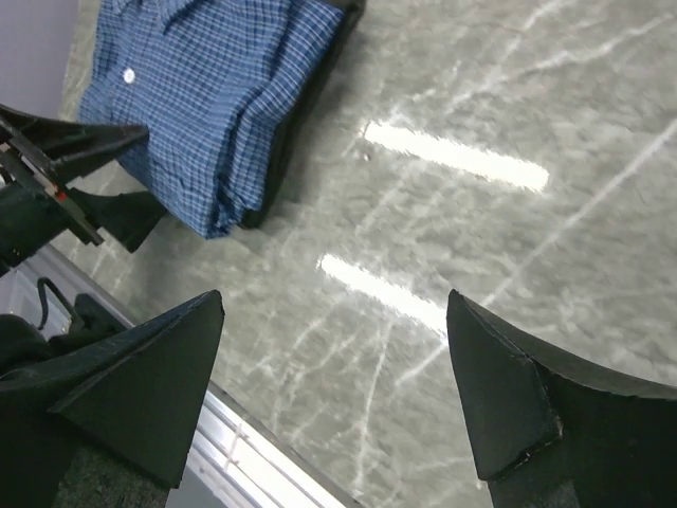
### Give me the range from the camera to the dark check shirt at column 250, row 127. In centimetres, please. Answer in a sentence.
The camera's distance to the dark check shirt at column 250, row 127 comes out to 30.9 cm.

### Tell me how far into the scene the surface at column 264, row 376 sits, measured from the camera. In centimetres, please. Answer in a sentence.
Relative to the camera, the surface at column 264, row 376 sits at a depth of 37.8 cm.

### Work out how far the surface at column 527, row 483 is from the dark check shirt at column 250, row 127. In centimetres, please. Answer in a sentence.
The 3D distance between the surface at column 527, row 483 and the dark check shirt at column 250, row 127 comes to 28.8 cm.

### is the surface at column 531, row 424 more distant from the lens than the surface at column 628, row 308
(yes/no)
No.

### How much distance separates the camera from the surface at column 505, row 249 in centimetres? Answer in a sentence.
The z-distance from the camera to the surface at column 505, row 249 is 27.0 cm.

